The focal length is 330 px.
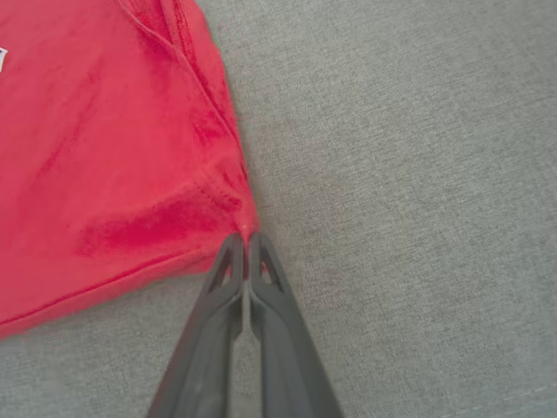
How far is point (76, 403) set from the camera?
0.420ft

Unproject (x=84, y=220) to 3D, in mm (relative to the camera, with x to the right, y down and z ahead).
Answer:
(-94, 5, 154)

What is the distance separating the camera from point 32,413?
12.8 cm

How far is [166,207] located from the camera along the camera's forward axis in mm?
145

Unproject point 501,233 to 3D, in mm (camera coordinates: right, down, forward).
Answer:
(87, 10, 133)

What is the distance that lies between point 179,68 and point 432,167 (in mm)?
137

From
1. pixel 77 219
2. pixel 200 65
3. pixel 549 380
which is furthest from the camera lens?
pixel 200 65

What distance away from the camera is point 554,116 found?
0.483 feet

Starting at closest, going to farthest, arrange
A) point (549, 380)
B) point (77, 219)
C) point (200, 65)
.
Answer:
1. point (549, 380)
2. point (77, 219)
3. point (200, 65)

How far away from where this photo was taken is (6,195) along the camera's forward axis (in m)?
0.165

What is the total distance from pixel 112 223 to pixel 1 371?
85mm

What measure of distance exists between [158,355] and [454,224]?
0.438 feet

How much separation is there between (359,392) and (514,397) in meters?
0.053

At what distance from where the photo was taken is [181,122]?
6.62 inches

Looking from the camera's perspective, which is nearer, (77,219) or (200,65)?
(77,219)

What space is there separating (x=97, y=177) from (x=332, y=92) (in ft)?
0.408

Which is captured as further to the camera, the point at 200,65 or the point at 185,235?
the point at 200,65

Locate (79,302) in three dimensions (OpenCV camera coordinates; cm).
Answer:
(-9.1, 4.3, 14.2)

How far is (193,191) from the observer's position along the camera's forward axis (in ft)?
0.471

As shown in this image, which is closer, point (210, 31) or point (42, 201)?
point (42, 201)

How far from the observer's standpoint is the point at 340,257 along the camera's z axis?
5.36 inches

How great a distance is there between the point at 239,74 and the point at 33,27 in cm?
15.5

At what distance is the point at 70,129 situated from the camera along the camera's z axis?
0.176m
